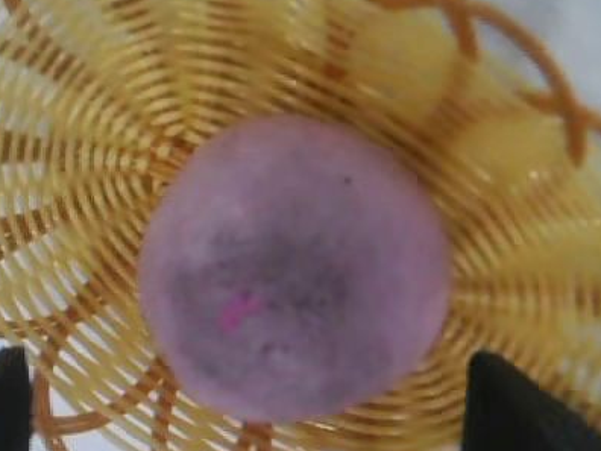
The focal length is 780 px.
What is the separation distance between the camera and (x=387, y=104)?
0.536ft

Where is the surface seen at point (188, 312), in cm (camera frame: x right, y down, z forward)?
(-2.2, 1.7, 15.0)

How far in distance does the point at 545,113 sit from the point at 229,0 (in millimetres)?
65

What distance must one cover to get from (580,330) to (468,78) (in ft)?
0.188

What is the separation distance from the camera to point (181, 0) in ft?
0.515

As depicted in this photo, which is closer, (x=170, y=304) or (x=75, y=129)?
(x=170, y=304)

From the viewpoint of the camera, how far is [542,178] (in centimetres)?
15.7

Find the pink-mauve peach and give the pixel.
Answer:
[292, 266]

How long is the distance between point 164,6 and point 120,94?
24 mm

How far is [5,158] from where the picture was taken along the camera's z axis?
16.8 centimetres

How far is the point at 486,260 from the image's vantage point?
0.170 meters

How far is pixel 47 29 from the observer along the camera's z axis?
158 millimetres

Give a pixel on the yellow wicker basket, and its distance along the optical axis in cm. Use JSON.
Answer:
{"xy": [50, 176], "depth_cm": 17.4}

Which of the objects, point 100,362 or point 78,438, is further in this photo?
point 78,438

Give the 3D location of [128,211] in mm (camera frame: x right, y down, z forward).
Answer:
(-41, -3, 181)

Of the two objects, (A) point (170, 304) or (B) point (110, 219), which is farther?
(B) point (110, 219)

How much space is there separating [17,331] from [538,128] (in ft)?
0.379

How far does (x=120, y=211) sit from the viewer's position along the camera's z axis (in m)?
0.180

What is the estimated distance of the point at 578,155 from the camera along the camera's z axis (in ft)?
0.487
